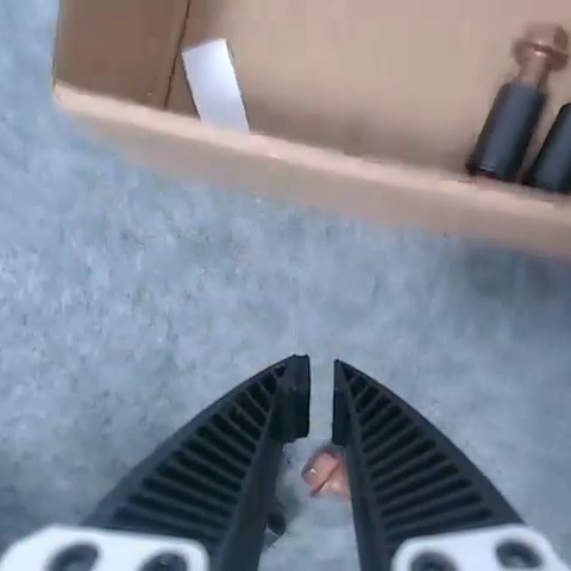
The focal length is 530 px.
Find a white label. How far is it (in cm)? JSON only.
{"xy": [215, 85], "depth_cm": 21.4}
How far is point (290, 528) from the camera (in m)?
0.207
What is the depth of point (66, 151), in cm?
21.5
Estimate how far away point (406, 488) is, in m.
0.091
